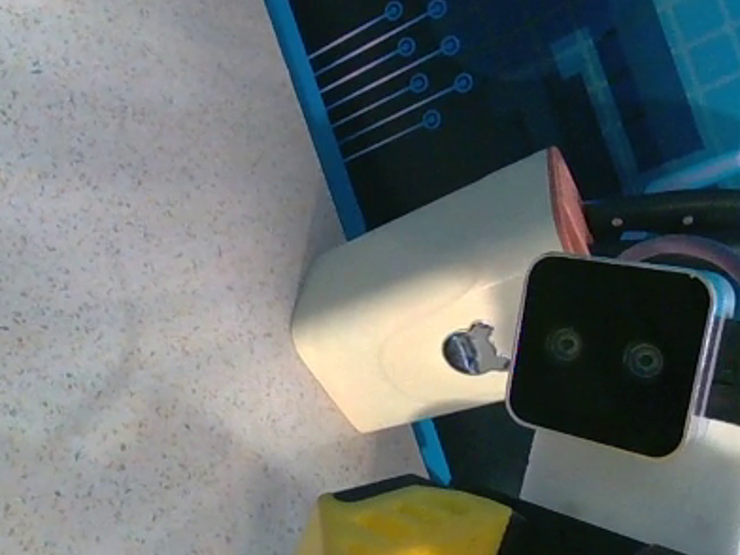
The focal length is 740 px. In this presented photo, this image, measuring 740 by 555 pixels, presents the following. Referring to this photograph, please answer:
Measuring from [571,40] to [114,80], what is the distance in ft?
1.302

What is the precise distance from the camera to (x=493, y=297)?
0.464 metres

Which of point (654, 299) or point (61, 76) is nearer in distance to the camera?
point (654, 299)

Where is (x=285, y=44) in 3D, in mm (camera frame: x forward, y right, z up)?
(720, -81, 221)

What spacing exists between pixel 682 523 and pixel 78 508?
0.829 ft

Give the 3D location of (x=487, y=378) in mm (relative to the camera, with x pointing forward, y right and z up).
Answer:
(498, 79, -69)

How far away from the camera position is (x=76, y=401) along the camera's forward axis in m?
0.333

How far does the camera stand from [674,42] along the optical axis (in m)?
0.627

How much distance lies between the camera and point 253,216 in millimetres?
536

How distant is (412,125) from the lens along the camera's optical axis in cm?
71.7

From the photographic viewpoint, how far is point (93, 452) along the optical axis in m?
0.331

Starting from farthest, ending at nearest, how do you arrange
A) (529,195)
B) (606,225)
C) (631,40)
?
(631,40), (606,225), (529,195)

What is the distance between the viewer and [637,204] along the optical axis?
535 millimetres

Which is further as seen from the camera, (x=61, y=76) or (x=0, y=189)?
(x=61, y=76)

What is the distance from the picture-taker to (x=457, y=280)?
1.540 feet

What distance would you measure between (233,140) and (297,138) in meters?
0.107

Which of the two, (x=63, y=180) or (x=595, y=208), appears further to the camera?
(x=595, y=208)

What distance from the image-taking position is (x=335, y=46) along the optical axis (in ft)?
2.446

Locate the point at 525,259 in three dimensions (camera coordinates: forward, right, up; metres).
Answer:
(0.450, 0.093, 0.010)

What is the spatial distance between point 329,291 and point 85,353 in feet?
0.705

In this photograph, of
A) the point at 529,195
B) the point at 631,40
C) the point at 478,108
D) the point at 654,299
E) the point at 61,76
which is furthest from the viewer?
the point at 478,108

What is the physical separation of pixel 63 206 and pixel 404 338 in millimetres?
231

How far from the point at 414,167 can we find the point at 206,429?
38.8 centimetres
